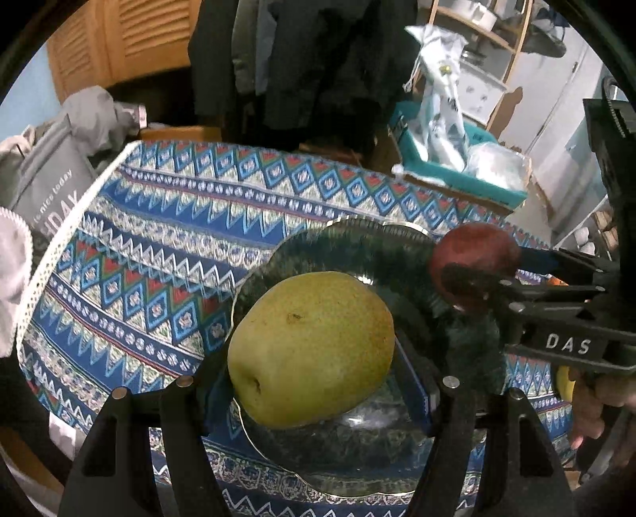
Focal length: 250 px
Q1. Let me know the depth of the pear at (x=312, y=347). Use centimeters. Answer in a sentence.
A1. The distance from the camera to the pear at (x=312, y=347) is 7 cm.

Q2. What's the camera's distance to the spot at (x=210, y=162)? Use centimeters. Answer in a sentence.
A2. In camera coordinates, the spot at (x=210, y=162) has a depth of 29 cm.

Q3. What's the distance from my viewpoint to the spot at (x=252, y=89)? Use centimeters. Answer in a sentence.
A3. The spot at (x=252, y=89) sits 40 cm from the camera.

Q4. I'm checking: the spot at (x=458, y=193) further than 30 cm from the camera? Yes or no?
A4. Yes

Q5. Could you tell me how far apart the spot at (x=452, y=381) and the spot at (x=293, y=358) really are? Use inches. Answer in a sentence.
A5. The vector from the spot at (x=452, y=381) to the spot at (x=293, y=358) has a length of 2 in.

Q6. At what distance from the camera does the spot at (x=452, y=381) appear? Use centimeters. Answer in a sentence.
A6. The depth of the spot at (x=452, y=381) is 7 cm.

